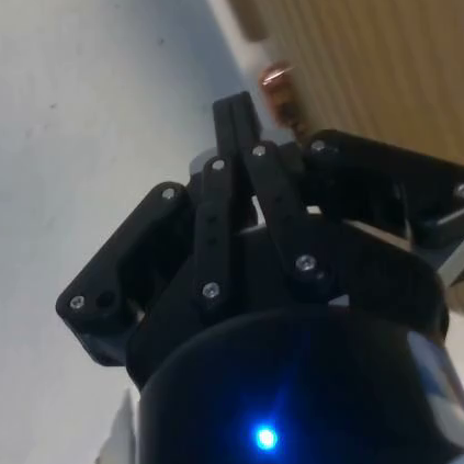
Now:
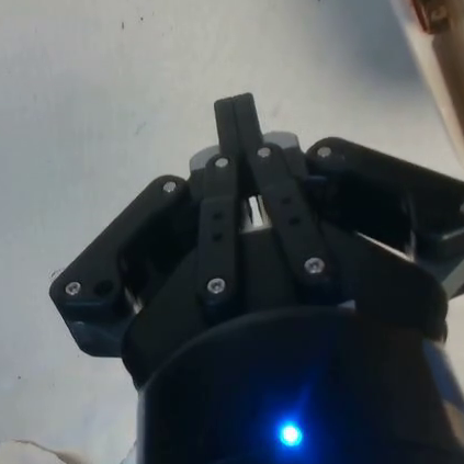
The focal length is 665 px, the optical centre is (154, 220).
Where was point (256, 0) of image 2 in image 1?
[157, 116]
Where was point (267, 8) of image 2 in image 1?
[167, 123]
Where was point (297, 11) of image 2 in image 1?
[194, 125]
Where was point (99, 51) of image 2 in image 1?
[14, 160]
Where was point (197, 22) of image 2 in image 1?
[106, 135]
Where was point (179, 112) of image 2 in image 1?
[91, 214]
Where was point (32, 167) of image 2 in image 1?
out of view
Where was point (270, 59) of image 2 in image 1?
[172, 167]
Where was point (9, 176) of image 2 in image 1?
out of view
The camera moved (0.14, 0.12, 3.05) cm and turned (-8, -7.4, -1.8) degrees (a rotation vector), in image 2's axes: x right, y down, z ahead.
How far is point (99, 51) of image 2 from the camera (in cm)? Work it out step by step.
In image 1: (14, 160)
Lens distortion: small
Without the rotation = (14, 160) rotated by (8, 7.4, 1.8) degrees = (103, 63)
Disparity in y = 63 − 51 = 12 px
Pixels from centre = 63 − 220 = -157 px
Depth = (focal length × move down − pixels from centre × move ahead) / disparity = (665 × 0.12 − (-157) × 3.05) / 12 = (79.8 − (-478.85)) / 12 = 558.65 / 12 = 46.6 cm
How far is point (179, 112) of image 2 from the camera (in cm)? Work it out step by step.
In image 1: (91, 214)
Lens distortion: small
Without the rotation = (91, 214) rotated by (8, 7.4, 1.8) degrees = (179, 120)
Disparity in y = 120 − 112 = 8 px, too small to triangulate
Depth by eye ≈ 49.6 cm
